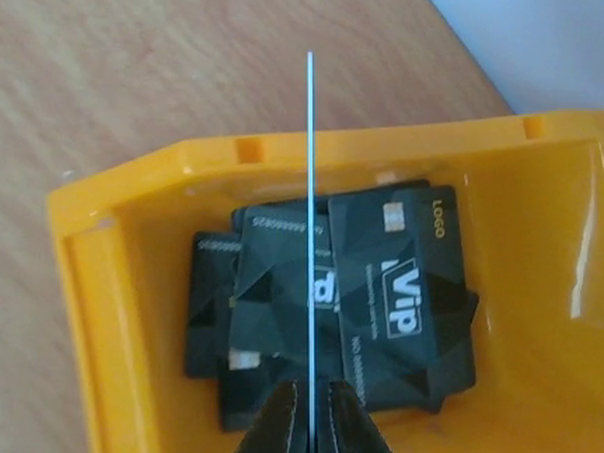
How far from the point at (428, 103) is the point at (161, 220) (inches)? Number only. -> 5.1
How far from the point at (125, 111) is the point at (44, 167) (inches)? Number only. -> 1.4
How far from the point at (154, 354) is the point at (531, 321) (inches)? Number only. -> 5.5
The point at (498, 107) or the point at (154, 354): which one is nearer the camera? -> point at (154, 354)
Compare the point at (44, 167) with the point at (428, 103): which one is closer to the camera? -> point at (44, 167)
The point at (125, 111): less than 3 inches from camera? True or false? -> false
